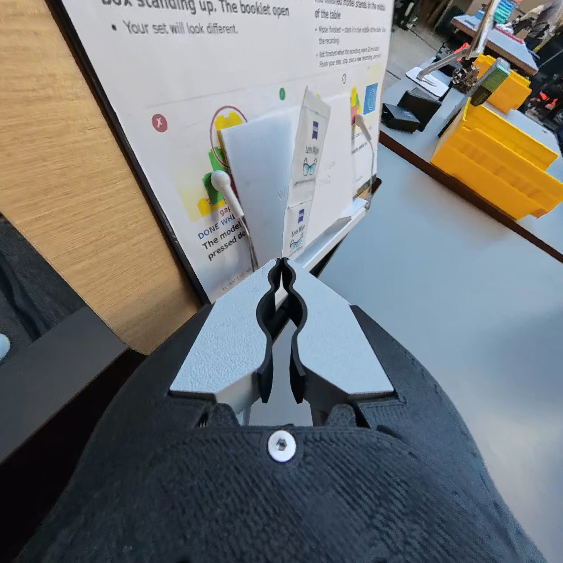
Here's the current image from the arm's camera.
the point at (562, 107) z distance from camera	4406 millimeters.
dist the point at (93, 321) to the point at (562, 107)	7591 millimeters.
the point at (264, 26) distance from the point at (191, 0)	45 millimeters.
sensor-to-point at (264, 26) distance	125 millimeters.
